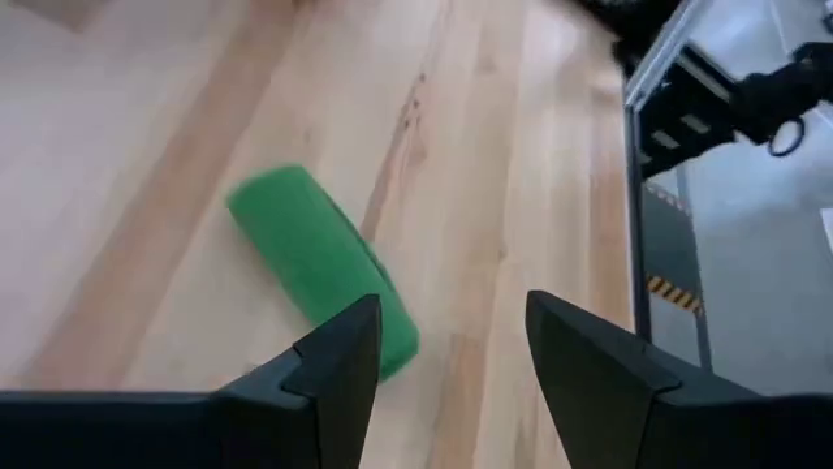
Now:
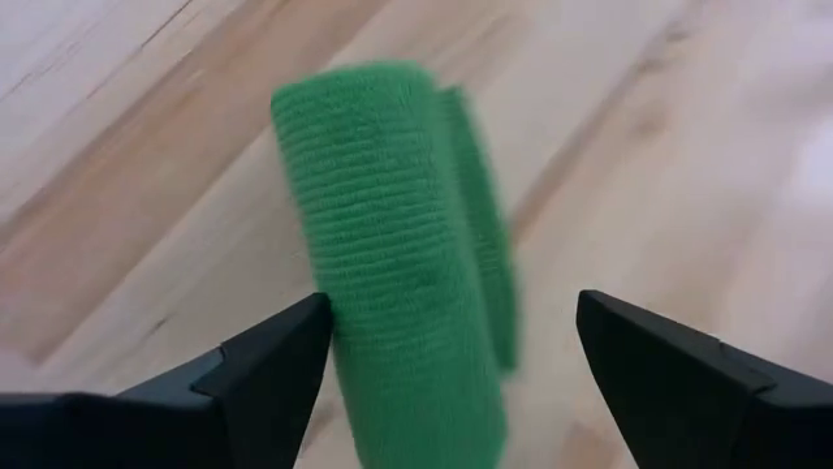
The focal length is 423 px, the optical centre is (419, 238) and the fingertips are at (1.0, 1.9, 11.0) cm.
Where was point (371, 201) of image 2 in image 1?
[298, 237]
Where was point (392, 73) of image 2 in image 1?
[286, 173]
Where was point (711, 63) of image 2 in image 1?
[440, 113]
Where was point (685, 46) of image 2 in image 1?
[421, 108]
